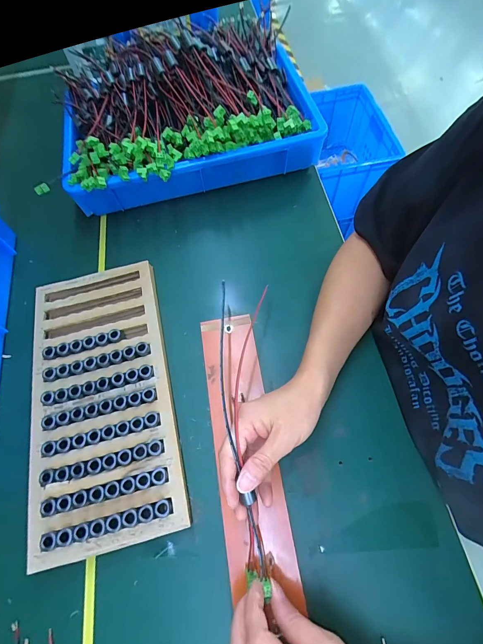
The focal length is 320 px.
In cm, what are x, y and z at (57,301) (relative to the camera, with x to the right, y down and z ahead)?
(-26.8, -3.0, 46.2)

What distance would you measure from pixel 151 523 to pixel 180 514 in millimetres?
32

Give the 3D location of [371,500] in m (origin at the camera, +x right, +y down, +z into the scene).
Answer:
(0.144, 0.199, 0.357)

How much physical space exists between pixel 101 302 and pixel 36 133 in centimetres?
33.8

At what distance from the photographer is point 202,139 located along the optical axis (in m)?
0.458

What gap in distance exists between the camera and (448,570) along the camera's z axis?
328mm

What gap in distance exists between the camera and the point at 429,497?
13.91 inches

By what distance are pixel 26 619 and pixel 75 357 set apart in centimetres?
27.7

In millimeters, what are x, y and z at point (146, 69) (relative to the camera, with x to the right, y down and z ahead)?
(-141, -376, 471)

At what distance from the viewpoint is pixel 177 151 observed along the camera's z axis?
48.1 cm

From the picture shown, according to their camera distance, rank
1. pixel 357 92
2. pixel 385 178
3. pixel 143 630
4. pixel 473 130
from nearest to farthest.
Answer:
pixel 473 130, pixel 143 630, pixel 385 178, pixel 357 92

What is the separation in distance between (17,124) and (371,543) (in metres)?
0.825

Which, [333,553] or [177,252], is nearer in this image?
[333,553]

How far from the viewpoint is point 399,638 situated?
0.996 feet

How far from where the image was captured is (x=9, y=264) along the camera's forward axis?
1.640 ft

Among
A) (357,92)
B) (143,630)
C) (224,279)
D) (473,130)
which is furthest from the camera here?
(357,92)

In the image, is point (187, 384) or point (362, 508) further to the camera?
point (187, 384)

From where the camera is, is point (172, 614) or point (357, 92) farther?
point (357, 92)

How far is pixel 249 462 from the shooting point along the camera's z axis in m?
0.312

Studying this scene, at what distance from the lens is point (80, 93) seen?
0.525 meters

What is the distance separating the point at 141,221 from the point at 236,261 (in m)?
0.181

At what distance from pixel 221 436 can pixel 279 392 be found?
106mm

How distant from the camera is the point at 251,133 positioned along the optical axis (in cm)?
48.8
